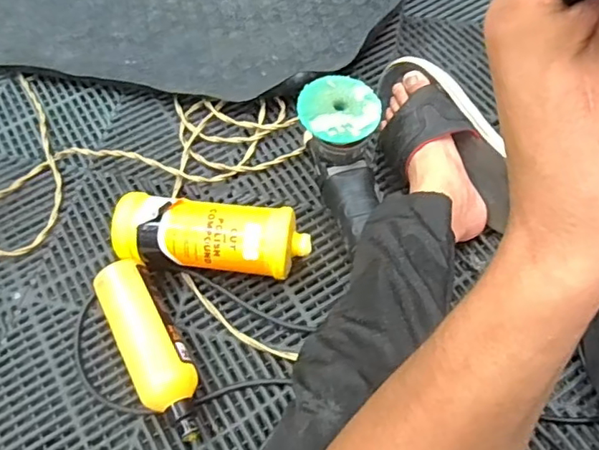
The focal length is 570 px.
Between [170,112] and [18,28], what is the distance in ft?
1.071

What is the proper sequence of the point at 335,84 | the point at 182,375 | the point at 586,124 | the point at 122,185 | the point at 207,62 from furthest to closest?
the point at 207,62 → the point at 122,185 → the point at 335,84 → the point at 182,375 → the point at 586,124

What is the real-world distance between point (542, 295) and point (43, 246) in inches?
27.47

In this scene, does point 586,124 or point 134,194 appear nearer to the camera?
point 586,124

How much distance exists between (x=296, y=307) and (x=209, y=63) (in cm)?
41.5

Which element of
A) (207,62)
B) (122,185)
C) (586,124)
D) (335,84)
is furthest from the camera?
(207,62)

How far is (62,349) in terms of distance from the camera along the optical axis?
2.231ft

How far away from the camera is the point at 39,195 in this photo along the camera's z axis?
0.794 meters

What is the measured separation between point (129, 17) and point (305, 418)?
786 mm

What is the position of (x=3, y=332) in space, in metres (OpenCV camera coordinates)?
(-0.361, 0.132, 0.693)

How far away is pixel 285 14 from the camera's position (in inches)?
36.46

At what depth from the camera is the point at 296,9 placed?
0.936 metres

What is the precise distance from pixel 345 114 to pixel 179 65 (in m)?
0.351

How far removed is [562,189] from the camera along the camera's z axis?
17.3cm

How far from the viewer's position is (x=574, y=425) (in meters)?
0.606

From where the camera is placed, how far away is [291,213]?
656 millimetres

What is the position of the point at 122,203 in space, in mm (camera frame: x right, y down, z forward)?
(-209, -26, 674)

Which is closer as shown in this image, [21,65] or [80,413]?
[80,413]

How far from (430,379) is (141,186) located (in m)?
0.633

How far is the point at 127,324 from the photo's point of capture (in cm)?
63.4

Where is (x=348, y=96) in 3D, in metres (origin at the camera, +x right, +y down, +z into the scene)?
(0.057, -0.150, 0.661)

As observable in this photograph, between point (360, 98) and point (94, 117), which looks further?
point (94, 117)

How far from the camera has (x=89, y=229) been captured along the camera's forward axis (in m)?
0.758
